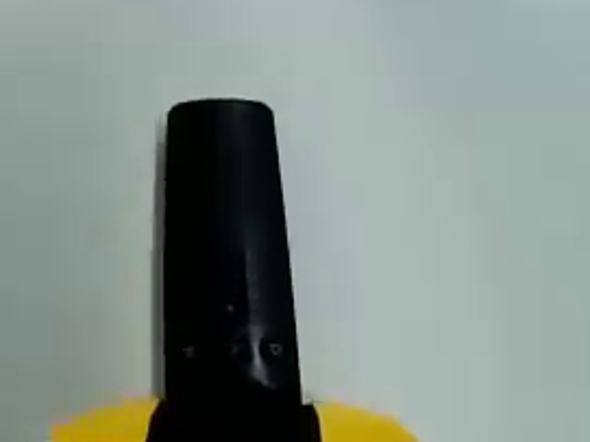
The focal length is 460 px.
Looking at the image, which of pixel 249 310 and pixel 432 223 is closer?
pixel 249 310

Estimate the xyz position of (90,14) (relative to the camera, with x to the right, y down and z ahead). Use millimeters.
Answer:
(-91, -94, 178)

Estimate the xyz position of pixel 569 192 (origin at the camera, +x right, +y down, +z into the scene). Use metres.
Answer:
(0.122, -0.010, 0.177)

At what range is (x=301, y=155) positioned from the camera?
0.163 meters

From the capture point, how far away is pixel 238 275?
120 millimetres

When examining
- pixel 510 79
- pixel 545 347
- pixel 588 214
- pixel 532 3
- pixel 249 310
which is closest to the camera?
pixel 249 310

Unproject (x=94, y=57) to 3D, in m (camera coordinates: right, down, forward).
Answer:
(-0.082, -0.068, 0.169)

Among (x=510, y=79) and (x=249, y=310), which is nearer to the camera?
(x=249, y=310)

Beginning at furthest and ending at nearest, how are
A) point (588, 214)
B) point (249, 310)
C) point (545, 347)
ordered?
point (588, 214) → point (545, 347) → point (249, 310)

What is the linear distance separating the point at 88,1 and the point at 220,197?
0.437 feet

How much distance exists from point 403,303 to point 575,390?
8.2 cm

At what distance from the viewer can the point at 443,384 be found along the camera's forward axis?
138 millimetres

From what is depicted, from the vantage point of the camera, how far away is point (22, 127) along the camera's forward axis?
0.151 meters

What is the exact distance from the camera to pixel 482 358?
0.471 ft

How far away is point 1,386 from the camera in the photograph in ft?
0.380

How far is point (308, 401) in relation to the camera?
131 millimetres

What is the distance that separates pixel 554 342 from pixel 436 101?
10.8 centimetres

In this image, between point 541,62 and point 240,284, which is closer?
point 240,284

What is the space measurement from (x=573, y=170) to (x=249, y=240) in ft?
0.506

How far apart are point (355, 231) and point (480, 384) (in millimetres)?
69

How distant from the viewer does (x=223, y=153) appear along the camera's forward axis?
133 millimetres

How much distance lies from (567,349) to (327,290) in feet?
0.323

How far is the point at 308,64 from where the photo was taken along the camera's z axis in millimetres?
182
